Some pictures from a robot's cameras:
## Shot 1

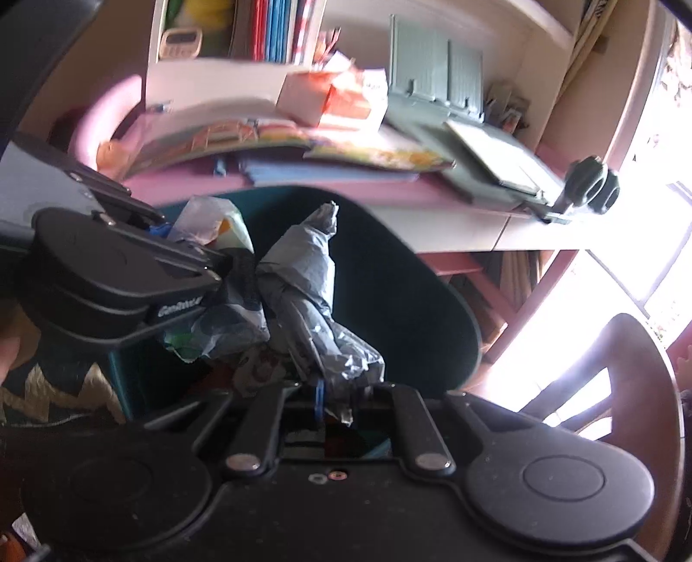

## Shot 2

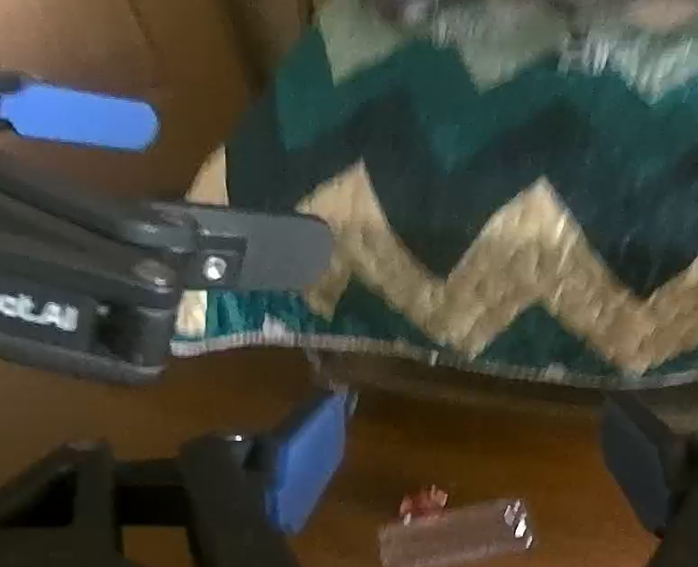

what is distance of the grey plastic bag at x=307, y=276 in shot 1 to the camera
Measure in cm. roughly 16.1 centimetres
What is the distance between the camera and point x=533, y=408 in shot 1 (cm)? roughly 38.4 centimetres
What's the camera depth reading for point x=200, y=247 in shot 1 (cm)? roughly 15.1 centimetres
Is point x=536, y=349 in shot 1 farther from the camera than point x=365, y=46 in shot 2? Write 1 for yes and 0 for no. 1
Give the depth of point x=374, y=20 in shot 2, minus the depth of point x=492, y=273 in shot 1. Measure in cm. -49.6 centimetres
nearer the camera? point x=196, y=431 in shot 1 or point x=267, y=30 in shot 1 point x=196, y=431 in shot 1
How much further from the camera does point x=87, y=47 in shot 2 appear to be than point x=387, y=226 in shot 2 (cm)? roughly 52.6 centimetres
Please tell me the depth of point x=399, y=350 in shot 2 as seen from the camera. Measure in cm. roughly 63.2 centimetres
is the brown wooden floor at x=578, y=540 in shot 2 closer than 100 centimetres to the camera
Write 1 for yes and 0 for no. 1
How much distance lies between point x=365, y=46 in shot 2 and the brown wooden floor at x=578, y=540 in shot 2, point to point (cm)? roughly 56.8 centimetres
